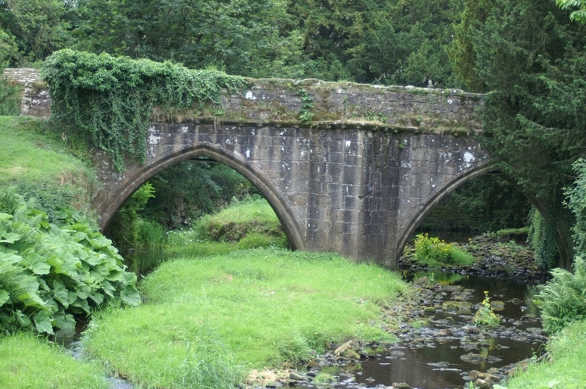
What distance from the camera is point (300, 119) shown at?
17341 mm

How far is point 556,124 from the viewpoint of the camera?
16.0 meters

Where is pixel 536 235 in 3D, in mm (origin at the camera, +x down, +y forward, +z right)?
(1177, 21311, 6959)

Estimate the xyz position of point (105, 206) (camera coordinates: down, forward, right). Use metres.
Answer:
(0.27, 17.40, -4.26)

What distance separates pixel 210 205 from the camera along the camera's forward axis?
2928 centimetres

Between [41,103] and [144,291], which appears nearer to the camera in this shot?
[144,291]

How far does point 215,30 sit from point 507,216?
12.7 meters

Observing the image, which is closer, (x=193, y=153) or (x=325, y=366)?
(x=325, y=366)

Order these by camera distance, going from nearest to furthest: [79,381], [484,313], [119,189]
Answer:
1. [79,381]
2. [484,313]
3. [119,189]

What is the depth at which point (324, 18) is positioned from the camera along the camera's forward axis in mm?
34292

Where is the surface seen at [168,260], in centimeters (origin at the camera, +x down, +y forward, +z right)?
(153, 1755, -287)

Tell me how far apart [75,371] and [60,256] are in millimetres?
3095

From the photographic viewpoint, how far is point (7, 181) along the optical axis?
46.7 ft

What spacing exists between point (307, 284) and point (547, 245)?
7.87m

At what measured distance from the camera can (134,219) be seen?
73.1 ft

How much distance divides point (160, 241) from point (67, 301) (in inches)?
487

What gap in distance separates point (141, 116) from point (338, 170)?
15.1 ft

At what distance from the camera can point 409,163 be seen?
17723mm

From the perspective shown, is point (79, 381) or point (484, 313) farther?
point (484, 313)

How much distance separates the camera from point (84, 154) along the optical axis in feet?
55.7

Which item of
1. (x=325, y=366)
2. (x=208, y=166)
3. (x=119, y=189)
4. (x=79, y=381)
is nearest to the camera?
(x=79, y=381)

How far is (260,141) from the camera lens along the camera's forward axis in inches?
690

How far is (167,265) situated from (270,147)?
378cm
